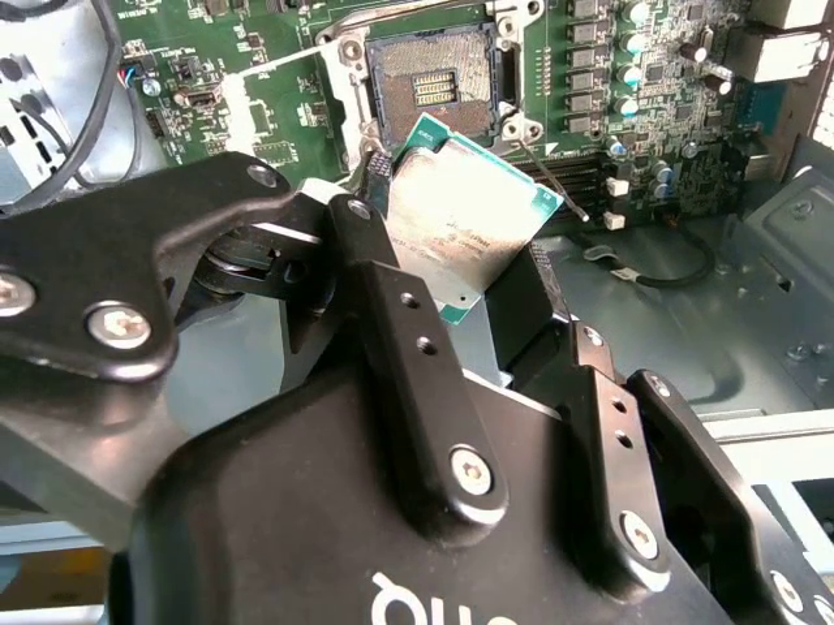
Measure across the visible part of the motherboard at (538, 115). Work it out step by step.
Actual size ~ 30.9 cm
Opposite edges: (146, 115), (773, 115)
Size in the image = 773 - 146 = 627 px
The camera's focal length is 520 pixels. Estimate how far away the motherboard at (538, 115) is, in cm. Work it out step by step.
Depth = focal length * actual size / size in the image = 520 * 30.9 / 627 = 25.6 cm
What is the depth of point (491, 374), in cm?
23.8
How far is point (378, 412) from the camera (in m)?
0.076
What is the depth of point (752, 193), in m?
0.270
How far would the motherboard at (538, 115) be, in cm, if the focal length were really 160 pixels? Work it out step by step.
Depth = focal length * actual size / size in the image = 160 * 30.9 / 627 = 7.9 cm
